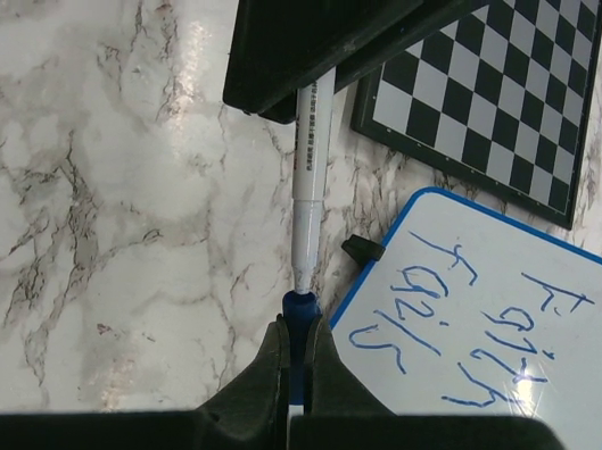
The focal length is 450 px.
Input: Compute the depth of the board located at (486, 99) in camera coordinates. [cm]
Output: Approx. 44.0cm
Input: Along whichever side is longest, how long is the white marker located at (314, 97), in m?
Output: Approx. 0.062m
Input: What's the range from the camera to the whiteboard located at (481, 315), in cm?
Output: Approx. 34.2cm
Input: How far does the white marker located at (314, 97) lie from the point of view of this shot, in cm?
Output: Approx. 12.3cm
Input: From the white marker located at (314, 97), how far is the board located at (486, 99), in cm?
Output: Approx. 37.9cm
